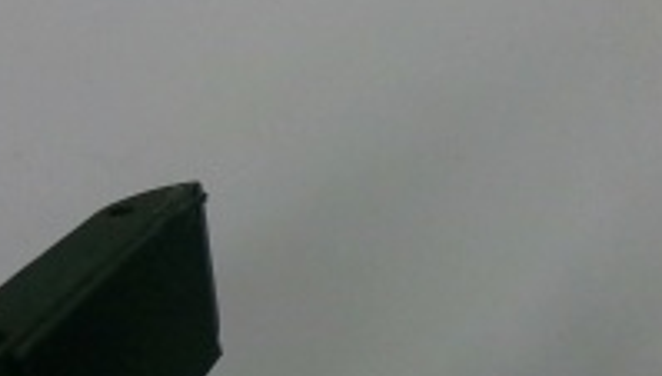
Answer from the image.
How far is the spot at column 48, row 277 from me, looking through this camera (inches)? 3.0
Can you measure the spot at column 317, row 111 to the spot at column 537, row 284 (inches)? 3.7
please estimate depth for the spot at column 41, row 58
Report lengths in inches. 10.7
Quick one: depth of the spot at column 194, row 138 (inches)? 9.4
